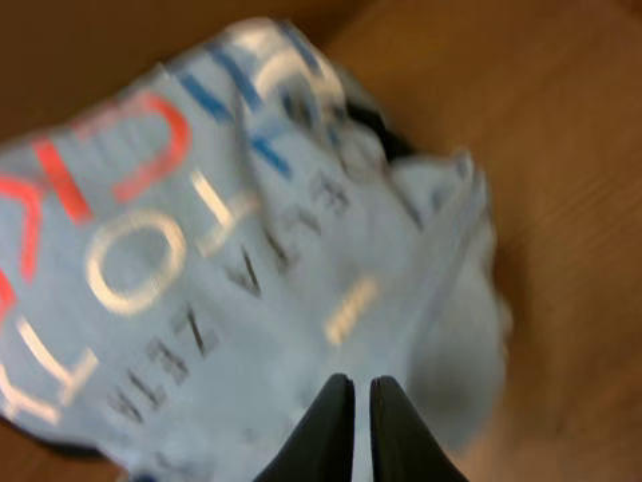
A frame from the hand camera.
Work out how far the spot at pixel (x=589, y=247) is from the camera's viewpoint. About 29.9 centimeters
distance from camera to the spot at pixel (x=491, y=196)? About 33.3 centimeters
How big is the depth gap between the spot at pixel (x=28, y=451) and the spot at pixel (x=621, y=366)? About 16.6 centimeters
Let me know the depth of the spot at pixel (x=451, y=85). About 36.6 centimeters
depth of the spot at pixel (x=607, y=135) About 31.0 centimeters
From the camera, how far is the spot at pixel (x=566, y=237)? About 30.6 centimeters
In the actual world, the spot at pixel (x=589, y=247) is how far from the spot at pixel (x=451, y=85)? About 17.5 centimeters
